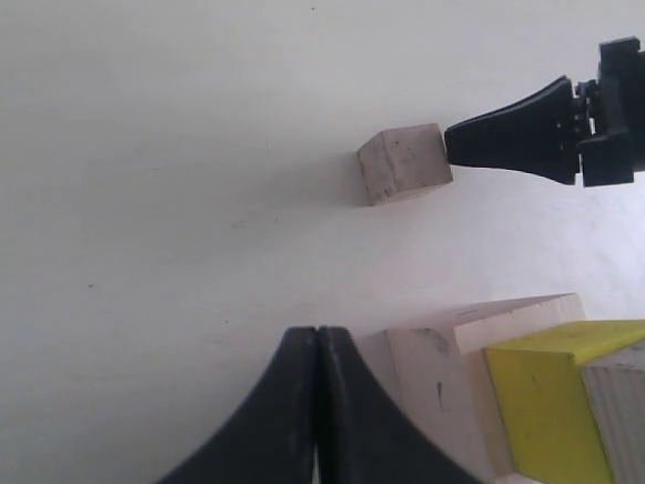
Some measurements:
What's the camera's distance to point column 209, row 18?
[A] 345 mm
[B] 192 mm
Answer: [A]
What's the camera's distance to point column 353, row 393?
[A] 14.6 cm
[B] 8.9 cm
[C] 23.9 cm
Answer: [B]
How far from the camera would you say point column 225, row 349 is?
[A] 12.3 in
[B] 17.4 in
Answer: [A]
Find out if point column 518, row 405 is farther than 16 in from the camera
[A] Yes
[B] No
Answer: [B]
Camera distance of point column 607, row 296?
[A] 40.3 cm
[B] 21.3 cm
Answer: [A]
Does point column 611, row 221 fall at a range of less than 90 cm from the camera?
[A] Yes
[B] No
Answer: [A]
